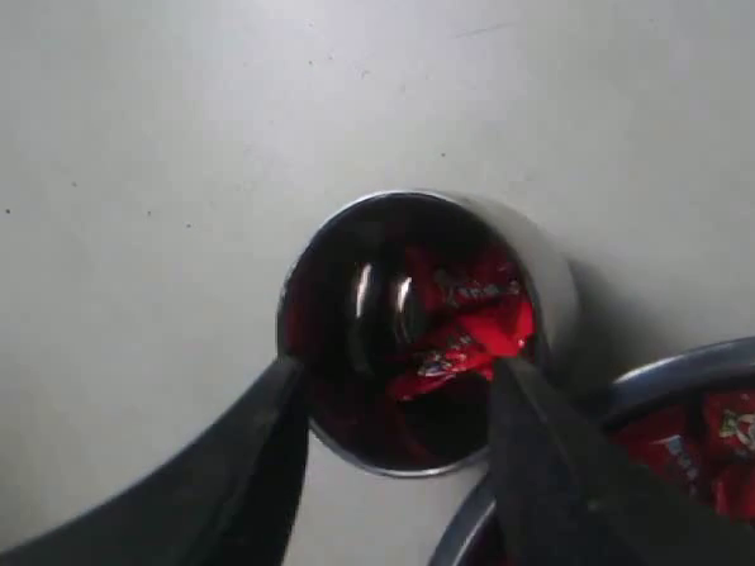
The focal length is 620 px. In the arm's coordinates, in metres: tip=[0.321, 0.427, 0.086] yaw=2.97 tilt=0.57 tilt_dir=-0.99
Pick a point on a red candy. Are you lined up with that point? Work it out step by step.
Red candy: at (468, 323)
Spot straight below the gripper: (488, 356)
Gap right in the picture ≈ -0.007 m
Gap up in the picture ≈ 0.009 m
Picture right, in the arm's axes = (cos(yaw), sin(yaw)) = (cos(2.97), sin(2.97)) = (-0.985, 0.171)
Picture up, in the arm's axes = (-sin(yaw), cos(yaw)) = (-0.171, -0.985)
Move = gap right × picture right + gap up × picture up = -0.007 × (-0.985, 0.171) + 0.009 × (-0.171, -0.985) = (0.005, -0.010) m
Goal = tip + move = (0.321, 0.427) + (0.005, -0.010) = (0.326, 0.417) m
Length of the move = √(0.005² + (-0.010)²) = 0.011 m
Lined up (within 0.02 m)? 0.011 < 0.02, so yes
